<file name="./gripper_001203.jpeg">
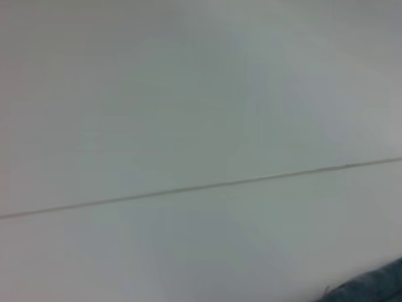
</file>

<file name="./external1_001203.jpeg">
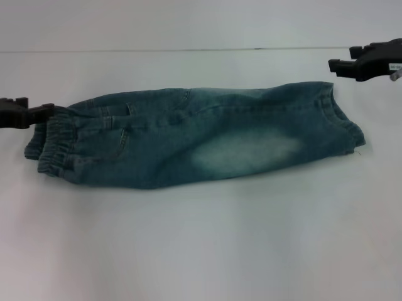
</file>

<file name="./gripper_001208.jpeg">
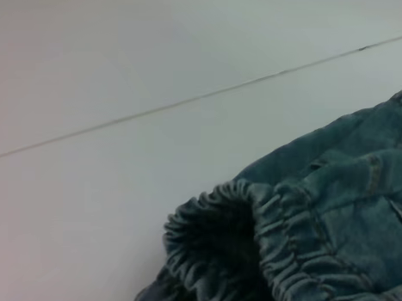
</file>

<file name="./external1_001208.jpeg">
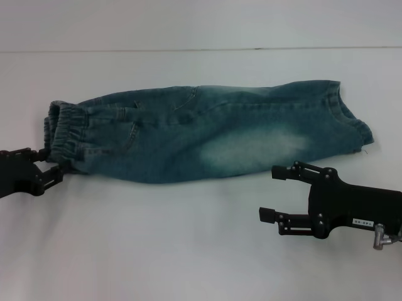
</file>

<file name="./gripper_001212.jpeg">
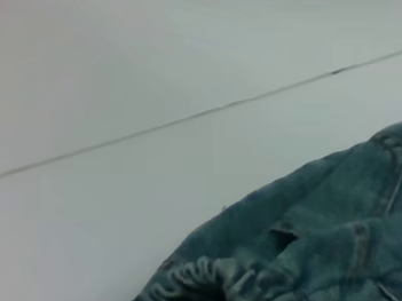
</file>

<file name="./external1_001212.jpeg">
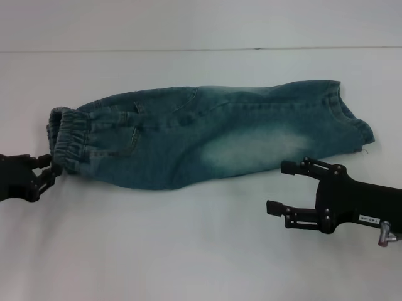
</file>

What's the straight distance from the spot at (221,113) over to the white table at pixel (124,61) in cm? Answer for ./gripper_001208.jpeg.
14.9
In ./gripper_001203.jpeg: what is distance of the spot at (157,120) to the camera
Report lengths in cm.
52.3
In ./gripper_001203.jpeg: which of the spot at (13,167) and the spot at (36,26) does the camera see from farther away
spot at (36,26)
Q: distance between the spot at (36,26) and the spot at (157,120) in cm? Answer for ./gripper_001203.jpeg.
25.5
